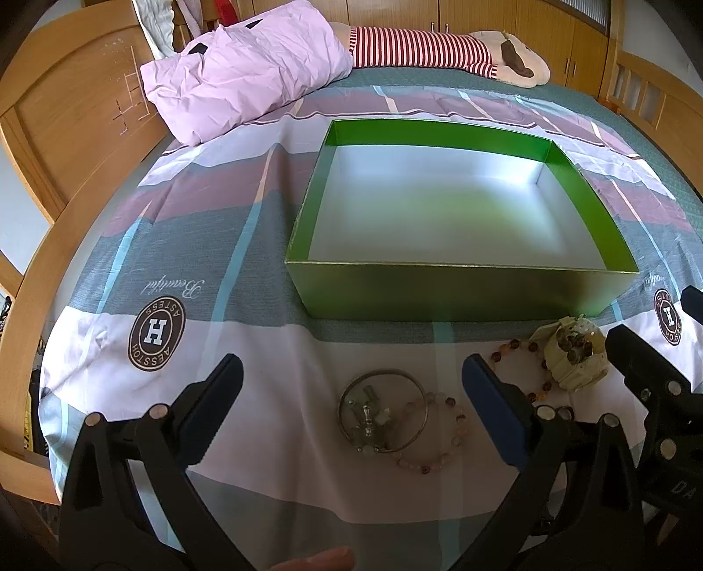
Where in the image do you see any bed sheet, and how far from the camera (in centimeters)?
(246, 246), 26.0 cm

Point to a green box, then give the depth in centimeters.
(462, 290), 15.8 cm

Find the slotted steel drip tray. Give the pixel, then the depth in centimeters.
Slotted steel drip tray not visible

Give the pixel coordinates of a pink pillow.
(246, 79)

